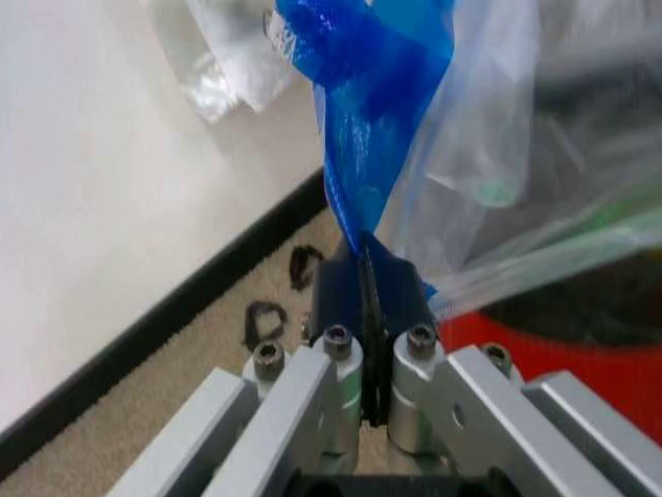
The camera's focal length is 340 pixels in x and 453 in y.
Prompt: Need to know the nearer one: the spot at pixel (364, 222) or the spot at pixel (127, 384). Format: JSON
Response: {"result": "spot at pixel (364, 222)"}

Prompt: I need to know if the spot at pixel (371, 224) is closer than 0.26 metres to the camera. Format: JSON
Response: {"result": true}

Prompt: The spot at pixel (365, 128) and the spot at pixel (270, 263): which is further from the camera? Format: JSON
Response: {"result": "spot at pixel (270, 263)"}

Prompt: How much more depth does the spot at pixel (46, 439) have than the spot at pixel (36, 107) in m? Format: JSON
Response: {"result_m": 0.130}

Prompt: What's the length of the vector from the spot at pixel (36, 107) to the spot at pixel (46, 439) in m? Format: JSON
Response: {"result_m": 0.340}

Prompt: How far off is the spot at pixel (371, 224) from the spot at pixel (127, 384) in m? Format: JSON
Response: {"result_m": 0.477}

